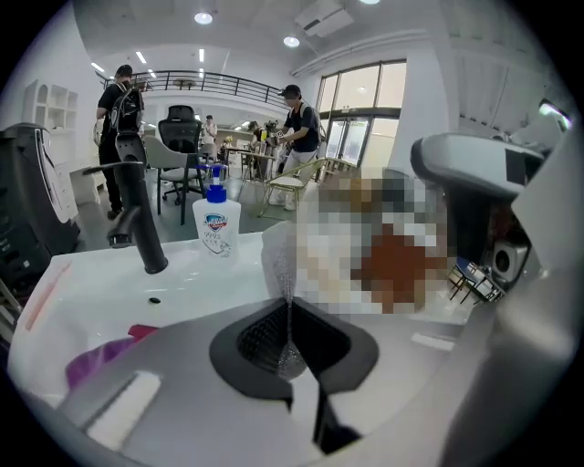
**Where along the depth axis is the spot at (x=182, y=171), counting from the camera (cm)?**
around 108.6 cm

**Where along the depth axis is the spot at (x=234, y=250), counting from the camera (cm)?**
around 23.9 cm

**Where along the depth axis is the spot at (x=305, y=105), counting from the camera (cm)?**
around 117.9 cm

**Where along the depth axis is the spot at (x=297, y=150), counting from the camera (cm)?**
around 160.5 cm

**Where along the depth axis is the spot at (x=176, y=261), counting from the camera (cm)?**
around 21.7 cm

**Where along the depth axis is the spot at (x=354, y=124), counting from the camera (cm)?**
around 339.0 cm

